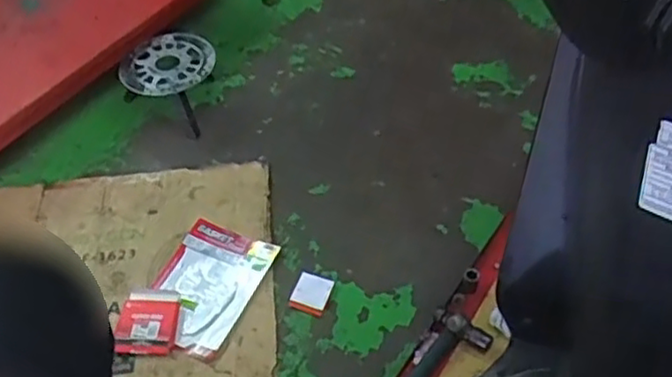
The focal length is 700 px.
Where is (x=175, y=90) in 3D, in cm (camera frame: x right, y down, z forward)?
(-35.6, -21.9, 155.4)

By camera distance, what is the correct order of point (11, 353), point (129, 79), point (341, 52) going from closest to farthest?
point (11, 353) < point (129, 79) < point (341, 52)

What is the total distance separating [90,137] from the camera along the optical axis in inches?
64.48

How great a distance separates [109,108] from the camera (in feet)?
5.379

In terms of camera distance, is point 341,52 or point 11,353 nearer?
point 11,353

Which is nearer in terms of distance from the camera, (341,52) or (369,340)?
(369,340)

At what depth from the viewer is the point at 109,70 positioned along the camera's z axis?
5.242 feet

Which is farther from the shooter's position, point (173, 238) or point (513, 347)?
point (173, 238)

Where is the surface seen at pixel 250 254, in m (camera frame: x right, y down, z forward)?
(-0.172, 0.131, 1.396)

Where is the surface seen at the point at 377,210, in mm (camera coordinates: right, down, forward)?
(88, 48, 1495)

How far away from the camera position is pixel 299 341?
1.264 metres

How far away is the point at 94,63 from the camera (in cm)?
158.1

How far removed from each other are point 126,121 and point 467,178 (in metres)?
0.807

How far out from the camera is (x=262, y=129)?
1.606 meters

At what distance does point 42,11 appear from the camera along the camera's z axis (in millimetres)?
1738

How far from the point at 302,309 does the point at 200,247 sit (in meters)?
0.250

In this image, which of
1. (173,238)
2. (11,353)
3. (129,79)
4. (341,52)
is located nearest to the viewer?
(11,353)

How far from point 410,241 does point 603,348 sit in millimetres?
757

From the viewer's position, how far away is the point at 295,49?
1761 mm

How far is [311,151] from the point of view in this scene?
1.570 meters

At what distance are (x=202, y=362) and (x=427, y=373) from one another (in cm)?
42.9

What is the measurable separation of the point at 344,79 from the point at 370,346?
721 mm

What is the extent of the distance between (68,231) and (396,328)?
73.8 cm
